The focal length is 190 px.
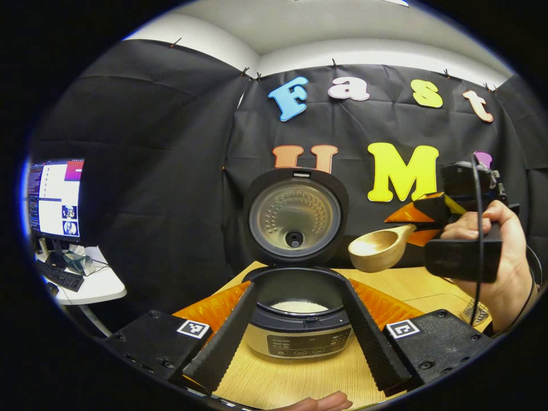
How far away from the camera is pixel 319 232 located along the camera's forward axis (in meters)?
0.37

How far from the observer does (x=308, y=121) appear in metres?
0.80

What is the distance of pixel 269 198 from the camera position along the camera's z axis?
0.34 metres

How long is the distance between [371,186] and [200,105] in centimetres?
96.9

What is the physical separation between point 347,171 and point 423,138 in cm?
40.5

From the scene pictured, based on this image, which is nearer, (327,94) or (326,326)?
(326,326)

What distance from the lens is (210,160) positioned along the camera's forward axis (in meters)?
0.87

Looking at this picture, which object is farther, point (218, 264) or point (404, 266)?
point (218, 264)

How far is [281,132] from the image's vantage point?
2.798 ft

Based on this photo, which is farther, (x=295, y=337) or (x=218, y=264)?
(x=218, y=264)

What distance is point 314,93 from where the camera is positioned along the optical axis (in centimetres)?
78.6

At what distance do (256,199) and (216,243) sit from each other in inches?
26.20

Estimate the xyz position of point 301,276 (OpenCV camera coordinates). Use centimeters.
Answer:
(5.6, 18.1, 37.3)

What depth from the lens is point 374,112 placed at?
640mm

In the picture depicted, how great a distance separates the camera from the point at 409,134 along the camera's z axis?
562 millimetres

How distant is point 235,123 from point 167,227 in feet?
2.36

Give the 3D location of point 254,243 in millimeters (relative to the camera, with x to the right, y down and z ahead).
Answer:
(-41, 88, 364)

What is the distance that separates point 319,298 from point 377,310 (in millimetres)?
327

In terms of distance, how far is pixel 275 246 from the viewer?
37.6cm

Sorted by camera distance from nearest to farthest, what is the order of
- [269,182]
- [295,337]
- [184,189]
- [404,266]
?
[295,337] → [269,182] → [404,266] → [184,189]

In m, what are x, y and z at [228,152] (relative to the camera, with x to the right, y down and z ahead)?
(-0.252, -0.321, 0.915)

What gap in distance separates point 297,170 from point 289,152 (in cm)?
55.1

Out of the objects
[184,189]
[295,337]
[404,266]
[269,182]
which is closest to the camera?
[295,337]
